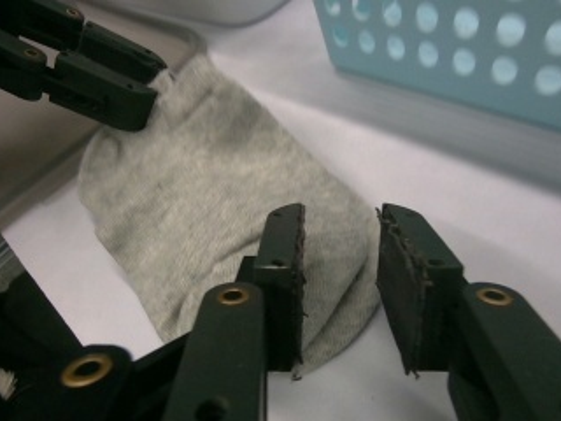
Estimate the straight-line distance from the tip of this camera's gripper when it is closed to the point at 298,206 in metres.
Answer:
0.017

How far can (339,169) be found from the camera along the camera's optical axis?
0.507 ft

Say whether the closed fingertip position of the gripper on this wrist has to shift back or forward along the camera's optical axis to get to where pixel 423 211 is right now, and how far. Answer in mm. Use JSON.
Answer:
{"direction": "forward", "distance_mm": 20}

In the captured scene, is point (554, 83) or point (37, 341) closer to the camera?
point (554, 83)

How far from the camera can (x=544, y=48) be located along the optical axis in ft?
0.370

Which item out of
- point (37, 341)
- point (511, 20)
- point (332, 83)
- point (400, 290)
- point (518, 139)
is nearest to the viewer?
point (400, 290)

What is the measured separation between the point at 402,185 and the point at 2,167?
0.224m

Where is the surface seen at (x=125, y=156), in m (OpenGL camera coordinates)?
(-0.071, 0.025, -0.181)

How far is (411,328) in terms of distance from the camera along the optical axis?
2.97 inches

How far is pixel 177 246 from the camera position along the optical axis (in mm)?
139

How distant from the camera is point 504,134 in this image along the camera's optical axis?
5.48 inches

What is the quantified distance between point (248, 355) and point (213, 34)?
9.81 inches

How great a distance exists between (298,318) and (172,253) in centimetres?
7.3

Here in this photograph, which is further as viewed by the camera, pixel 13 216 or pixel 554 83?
pixel 13 216

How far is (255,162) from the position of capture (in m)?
0.162

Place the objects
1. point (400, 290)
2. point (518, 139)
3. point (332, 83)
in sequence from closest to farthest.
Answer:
point (400, 290) < point (518, 139) < point (332, 83)

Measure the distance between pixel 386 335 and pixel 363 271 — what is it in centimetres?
2.2

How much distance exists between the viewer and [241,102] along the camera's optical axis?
16.6 centimetres

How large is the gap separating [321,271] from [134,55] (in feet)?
0.496

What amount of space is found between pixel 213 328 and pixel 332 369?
0.201 ft

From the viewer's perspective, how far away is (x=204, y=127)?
0.553 ft

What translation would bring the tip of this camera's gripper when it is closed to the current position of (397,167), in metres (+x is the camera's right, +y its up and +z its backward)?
(0.028, 0.023, -0.035)

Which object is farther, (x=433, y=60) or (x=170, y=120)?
(x=170, y=120)

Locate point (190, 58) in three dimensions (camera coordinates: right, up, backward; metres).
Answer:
(-0.055, 0.093, -0.238)

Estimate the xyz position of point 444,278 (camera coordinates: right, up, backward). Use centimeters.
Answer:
(3.1, -1.3, -6.9)

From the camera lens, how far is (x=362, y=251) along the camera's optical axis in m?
0.108

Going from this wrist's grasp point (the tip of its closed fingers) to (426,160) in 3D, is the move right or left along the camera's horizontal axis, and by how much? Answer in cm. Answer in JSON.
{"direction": "right", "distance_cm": 3.9}
